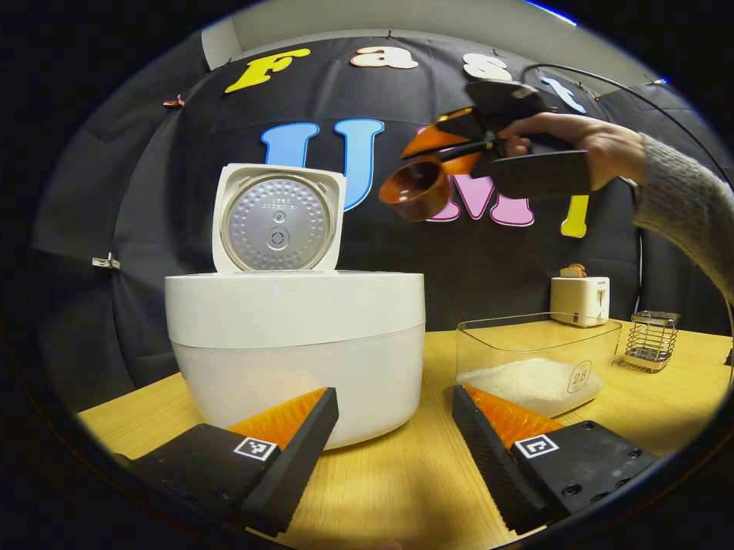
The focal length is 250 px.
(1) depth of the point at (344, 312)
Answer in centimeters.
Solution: Close to 15.7 cm.
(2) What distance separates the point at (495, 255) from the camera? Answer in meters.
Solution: 0.624 m, roughly.
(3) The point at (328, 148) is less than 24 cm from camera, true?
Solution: no
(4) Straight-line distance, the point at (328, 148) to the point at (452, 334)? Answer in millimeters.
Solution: Roughly 672 mm in a straight line.
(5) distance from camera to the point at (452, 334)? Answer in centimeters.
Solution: About 65.8 cm from the camera.
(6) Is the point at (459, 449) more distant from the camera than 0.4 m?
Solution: no
